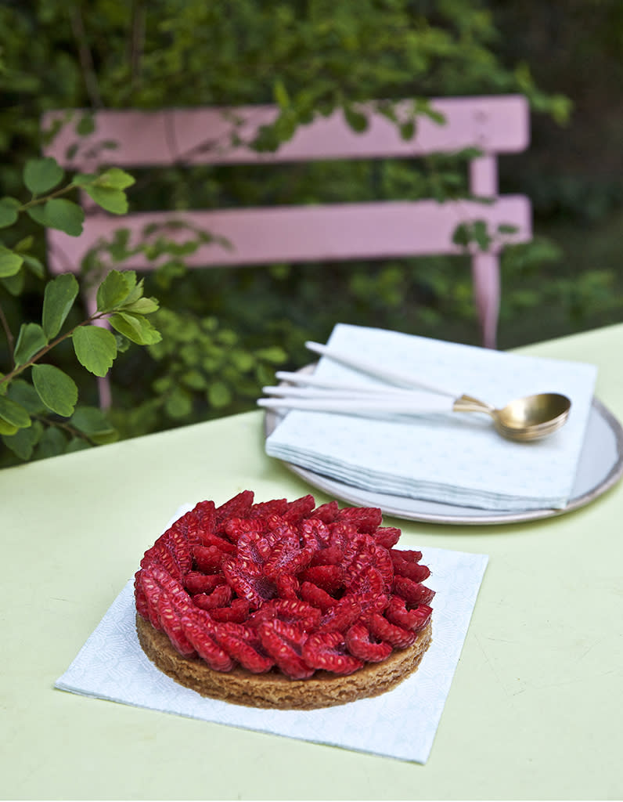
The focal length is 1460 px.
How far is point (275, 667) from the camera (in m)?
0.600
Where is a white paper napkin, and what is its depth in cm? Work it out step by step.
Position in the image: (328, 725)
Endpoints: (59, 687), (456, 664)
Size in pixels = √((456 − 59)² + (687 − 664)²) = 398 px
True size ≈ 16.6 cm
Distance = focal length × true size / size in pixels = 1460 × 16.6 / 398 = 60.9 cm
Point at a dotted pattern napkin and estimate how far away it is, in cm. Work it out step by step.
Position in the image: (441, 436)
Endpoints: (283, 420), (584, 434)
Size in pixels = √((584 − 283)² + (434 − 420)²) = 301 px
True size ≈ 15.9 cm
Distance = focal length × true size / size in pixels = 1460 × 15.9 / 301 = 77.1 cm
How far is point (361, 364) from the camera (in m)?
0.837
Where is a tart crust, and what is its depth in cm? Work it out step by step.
Position in the image: (275, 680)
Endpoints: (149, 657), (413, 671)
Size in pixels = √((413 − 149)² + (671 − 657)²) = 264 px
True size ≈ 10.9 cm
Distance = focal length × true size / size in pixels = 1460 × 10.9 / 264 = 60.3 cm
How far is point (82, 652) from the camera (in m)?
0.629
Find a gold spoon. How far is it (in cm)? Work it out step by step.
Position in the image: (505, 419)
Endpoints: (305, 344), (560, 426)
Size in pixels = √((560 − 305)² + (426 − 344)²) = 268 px
True size ≈ 14.4 cm
Distance = focal length × true size / size in pixels = 1460 × 14.4 / 268 = 78.4 cm
